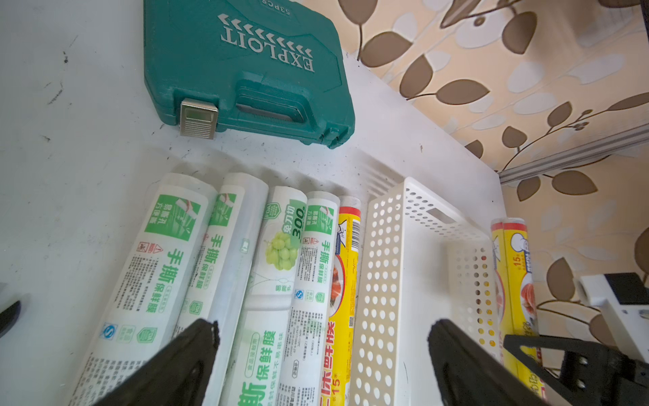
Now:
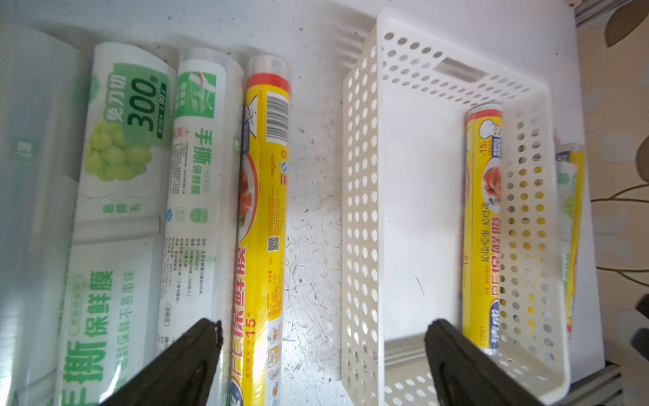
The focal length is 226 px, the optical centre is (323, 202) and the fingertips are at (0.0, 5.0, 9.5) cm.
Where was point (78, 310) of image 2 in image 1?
[253, 359]
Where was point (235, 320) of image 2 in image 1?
[322, 380]
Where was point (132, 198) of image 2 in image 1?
[288, 282]
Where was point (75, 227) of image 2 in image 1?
[251, 297]
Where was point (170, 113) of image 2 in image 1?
[304, 227]
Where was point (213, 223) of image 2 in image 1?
[325, 303]
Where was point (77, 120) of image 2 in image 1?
[260, 227]
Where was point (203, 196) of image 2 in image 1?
[323, 284]
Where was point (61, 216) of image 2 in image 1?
[245, 288]
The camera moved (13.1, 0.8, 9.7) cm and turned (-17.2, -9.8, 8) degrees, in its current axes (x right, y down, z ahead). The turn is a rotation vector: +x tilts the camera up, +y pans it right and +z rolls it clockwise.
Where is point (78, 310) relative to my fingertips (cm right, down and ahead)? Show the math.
In image 1: (253, 359)
Lens distortion: small
With the camera's turn undone = (253, 359) rotated by (17.2, 9.8, -8) degrees = (315, 275)
Disparity in x = 315 - 78 = 237 px
Pixels from centre = 315 - 323 = -8 px
Depth = (focal length * move right - pixels from centre * move ahead) / disparity = (226 * 13.1 - (-8) * 9.7) / 237 = (2960.6 - (-77.6)) / 237 = 3038.2 / 237 = 12.8 cm
Right of the camera: about -13.9 cm
Down from the camera: about 5.8 cm
From the fingertips = (right, down, depth) - fingertips = (-13.9, 5.8, 12.8) - (0.0, 5.0, 9.5) = (-13.9, 0.8, 3.3) cm
If I closed now, would that point be between the fingertips? no
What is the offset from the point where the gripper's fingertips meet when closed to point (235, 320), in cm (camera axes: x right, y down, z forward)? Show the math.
In image 1: (322, 380)
Lens distortion: small
With the camera's turn undone = (322, 380) rotated by (17.2, 9.8, -8) degrees = (375, 288)
Disparity in x = 375 - 235 = 140 px
Pixels from centre = 375 - 323 = 52 px
Depth = (focal length * move right - pixels from centre * move ahead) / disparity = (226 * 13.1 - 52 * 9.7) / 140 = (2960.6 - 504.4) / 140 = 2456.2 / 140 = 17.5 cm
Right of the camera: about -6.9 cm
Down from the camera: about 8.6 cm
From the fingertips = (right, down, depth) - fingertips = (-6.9, 8.6, 17.5) - (0.0, 5.0, 9.5) = (-6.9, 3.6, 8.0) cm
If I closed now, would that point be between the fingertips? no
